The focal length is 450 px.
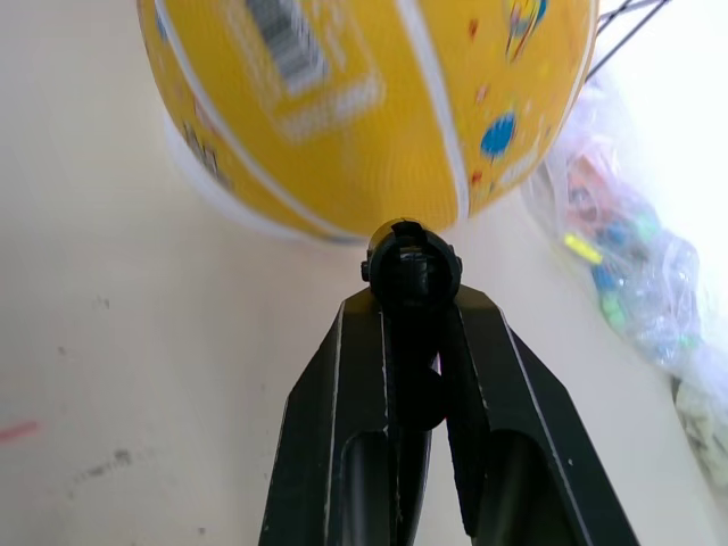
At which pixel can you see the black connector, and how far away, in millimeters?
(412,271), 84 millimeters

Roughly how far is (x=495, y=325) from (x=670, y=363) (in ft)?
1.649

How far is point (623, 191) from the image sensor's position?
51.2 cm

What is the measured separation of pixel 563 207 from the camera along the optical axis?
1.426ft

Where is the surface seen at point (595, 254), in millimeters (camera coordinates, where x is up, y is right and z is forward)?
(13, 230, 440)

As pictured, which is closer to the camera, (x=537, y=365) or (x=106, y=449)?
(x=537, y=365)

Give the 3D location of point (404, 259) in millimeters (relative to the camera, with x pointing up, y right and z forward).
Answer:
(1, 8, 84)

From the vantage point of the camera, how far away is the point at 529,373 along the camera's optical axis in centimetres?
6.7

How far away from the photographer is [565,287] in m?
0.413

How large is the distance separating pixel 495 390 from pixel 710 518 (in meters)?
0.533

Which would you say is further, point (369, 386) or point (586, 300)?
point (586, 300)

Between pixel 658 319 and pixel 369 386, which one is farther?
pixel 658 319

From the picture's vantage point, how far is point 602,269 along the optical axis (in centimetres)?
44.2

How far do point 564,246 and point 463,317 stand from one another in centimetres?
39.1

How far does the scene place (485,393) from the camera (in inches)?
2.48

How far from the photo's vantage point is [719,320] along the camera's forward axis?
486 mm

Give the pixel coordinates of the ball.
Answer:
(364, 102)

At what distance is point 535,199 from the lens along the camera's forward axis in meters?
0.424

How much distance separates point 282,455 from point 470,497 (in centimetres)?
3.0
